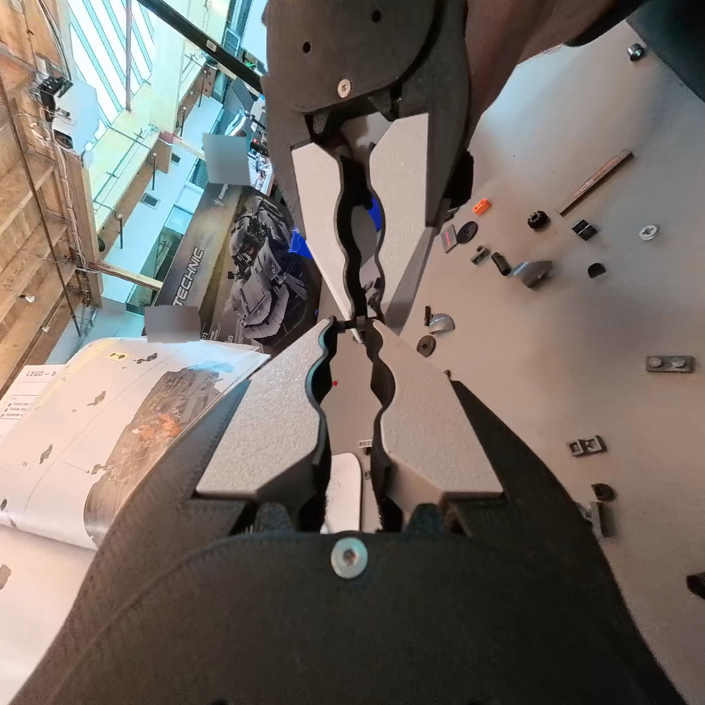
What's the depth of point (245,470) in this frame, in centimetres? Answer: 6.7 cm
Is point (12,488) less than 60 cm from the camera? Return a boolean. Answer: True
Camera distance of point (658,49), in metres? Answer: 0.196 m
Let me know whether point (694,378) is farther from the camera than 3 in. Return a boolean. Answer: True
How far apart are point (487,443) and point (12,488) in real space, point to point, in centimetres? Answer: 38.3 cm
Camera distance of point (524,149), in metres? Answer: 0.277 m
